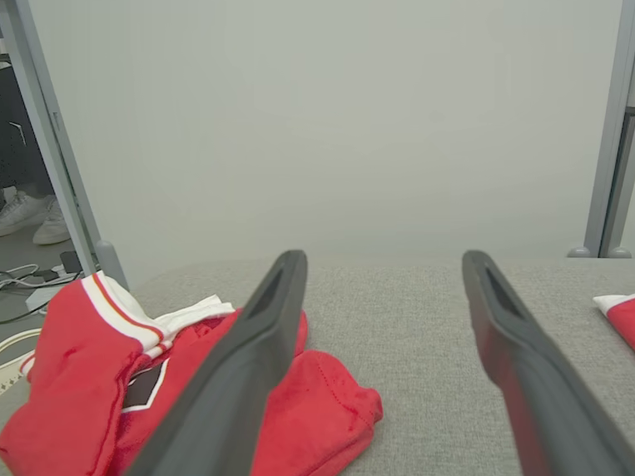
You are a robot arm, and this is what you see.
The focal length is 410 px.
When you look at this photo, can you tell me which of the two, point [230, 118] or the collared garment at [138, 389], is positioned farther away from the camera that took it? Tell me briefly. The more distant is point [230, 118].
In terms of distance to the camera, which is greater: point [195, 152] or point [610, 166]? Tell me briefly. Point [195, 152] is farther.
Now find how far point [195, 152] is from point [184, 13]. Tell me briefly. They're about 228 mm apart.
